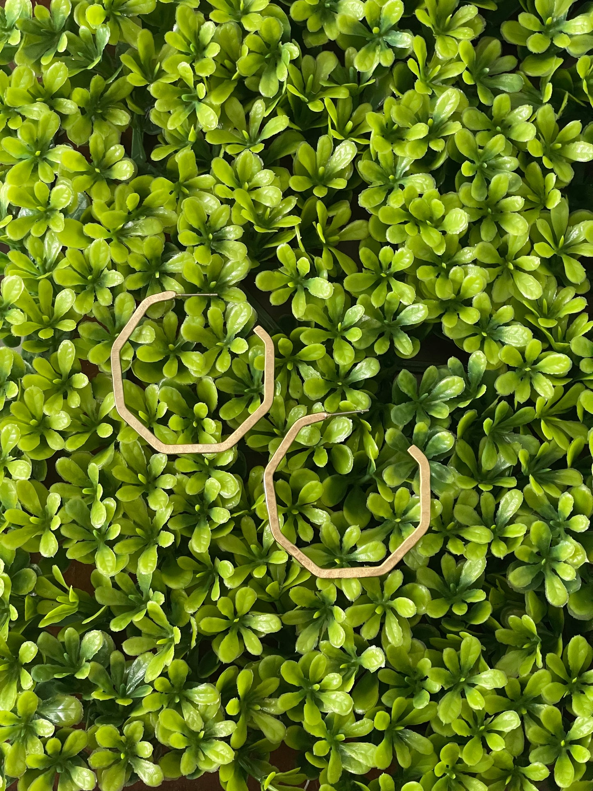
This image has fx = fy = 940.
Q: I'm checking: the octagonal metal hoop at 345,570 further than 30 inches from the camera? Return a boolean.
A: false
Q: For this image, determine the depth of the point at 407,207. Answer in inches. Roughly is fine. Don't use digits.
A: eleven inches
Q: distance camera the point at 442,230
Answer in inches. Roughly is fine. Don't use digits.
A: eleven inches
